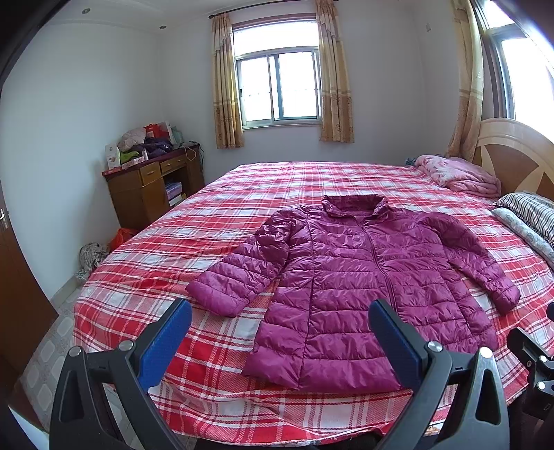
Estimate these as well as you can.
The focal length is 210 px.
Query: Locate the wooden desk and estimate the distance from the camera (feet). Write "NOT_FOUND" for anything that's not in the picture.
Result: column 152, row 187, 6 ft
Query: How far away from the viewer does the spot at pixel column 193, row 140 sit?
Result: That's 8 ft.
